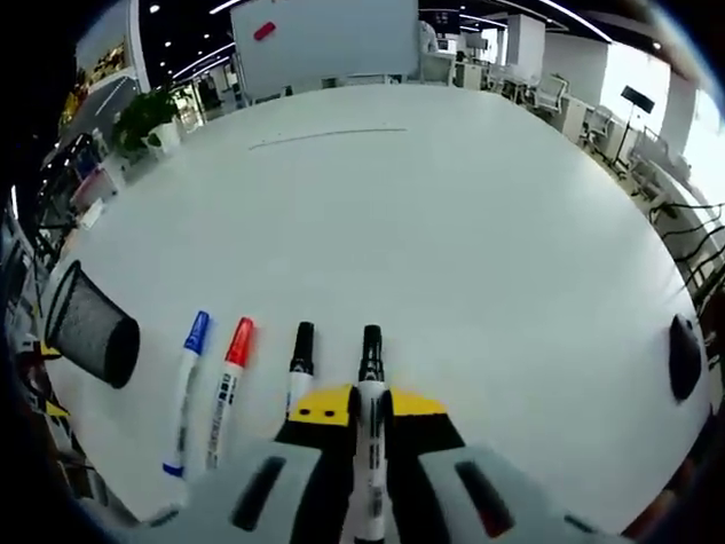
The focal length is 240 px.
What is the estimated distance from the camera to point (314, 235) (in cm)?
20.2

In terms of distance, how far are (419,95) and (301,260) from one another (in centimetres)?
61.7

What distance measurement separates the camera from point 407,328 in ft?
0.471

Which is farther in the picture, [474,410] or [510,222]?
[510,222]

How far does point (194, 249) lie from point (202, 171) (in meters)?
0.252

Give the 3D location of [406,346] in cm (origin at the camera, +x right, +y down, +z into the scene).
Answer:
(2.6, 4.4, 13.7)

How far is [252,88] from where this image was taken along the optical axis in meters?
0.894

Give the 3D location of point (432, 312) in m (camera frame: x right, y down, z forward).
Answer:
(0.044, 0.026, 0.148)

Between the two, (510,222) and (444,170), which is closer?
(510,222)

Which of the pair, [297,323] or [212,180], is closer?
[297,323]

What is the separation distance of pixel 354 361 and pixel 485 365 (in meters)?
0.078

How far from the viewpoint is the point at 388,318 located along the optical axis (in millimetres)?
149

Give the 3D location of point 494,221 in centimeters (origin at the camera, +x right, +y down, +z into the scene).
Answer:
(12.0, -4.6, 19.3)

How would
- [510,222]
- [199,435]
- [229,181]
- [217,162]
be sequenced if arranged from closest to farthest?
[199,435] → [510,222] → [229,181] → [217,162]

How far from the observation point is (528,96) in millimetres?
2083

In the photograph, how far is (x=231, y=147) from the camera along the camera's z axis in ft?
1.337

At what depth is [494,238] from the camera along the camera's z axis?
0.181 meters

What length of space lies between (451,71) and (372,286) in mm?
2213

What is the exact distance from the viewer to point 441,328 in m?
0.141

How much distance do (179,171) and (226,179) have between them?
0.835ft

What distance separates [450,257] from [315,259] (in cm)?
10.4

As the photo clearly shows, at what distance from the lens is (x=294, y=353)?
0.129 meters

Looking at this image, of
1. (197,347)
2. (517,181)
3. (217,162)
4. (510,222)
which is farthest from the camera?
(217,162)
